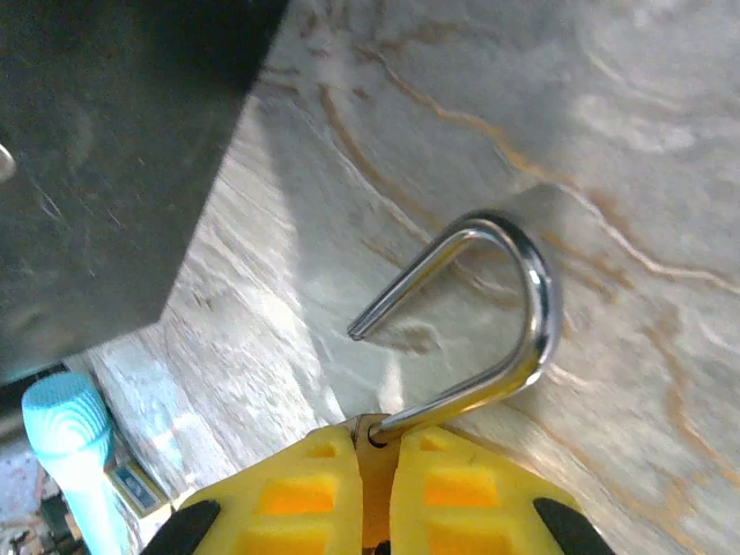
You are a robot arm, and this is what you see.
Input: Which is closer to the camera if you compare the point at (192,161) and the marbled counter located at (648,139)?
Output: the marbled counter located at (648,139)
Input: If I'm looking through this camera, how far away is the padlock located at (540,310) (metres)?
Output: 0.066m
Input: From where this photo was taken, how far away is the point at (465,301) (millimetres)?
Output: 77mm
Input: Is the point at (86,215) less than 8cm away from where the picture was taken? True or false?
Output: false
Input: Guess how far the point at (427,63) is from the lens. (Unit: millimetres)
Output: 68mm
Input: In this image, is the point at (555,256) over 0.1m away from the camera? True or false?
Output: false
